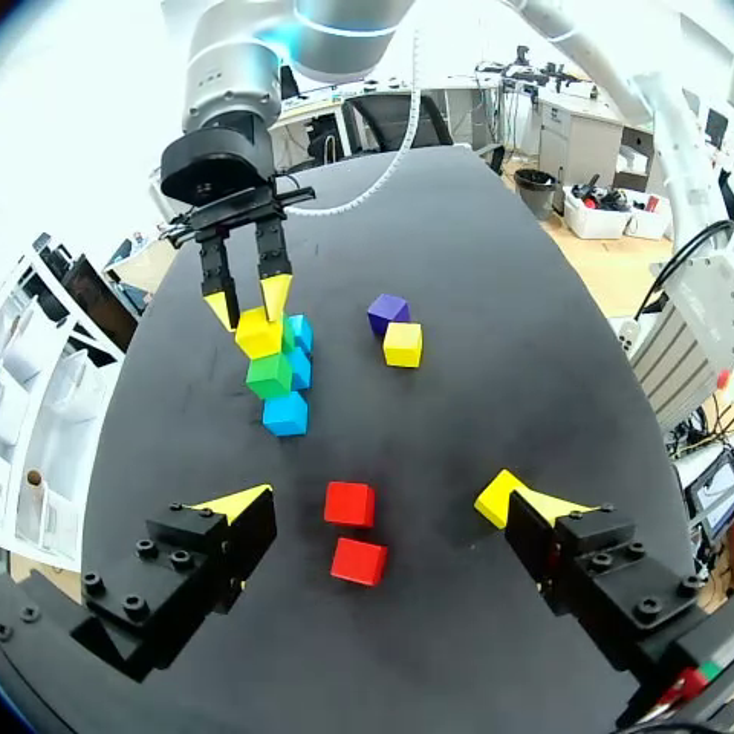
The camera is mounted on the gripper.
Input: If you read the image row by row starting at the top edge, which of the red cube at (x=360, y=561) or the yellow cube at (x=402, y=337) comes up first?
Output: The yellow cube.
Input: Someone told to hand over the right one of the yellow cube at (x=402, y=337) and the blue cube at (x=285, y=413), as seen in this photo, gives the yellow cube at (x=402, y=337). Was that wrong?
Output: No.
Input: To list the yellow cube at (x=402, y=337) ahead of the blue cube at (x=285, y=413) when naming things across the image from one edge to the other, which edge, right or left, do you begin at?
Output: Right.
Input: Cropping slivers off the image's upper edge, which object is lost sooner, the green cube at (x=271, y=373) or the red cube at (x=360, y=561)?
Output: The green cube.
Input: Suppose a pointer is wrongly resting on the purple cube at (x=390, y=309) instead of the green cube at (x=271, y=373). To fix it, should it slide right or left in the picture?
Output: Left.
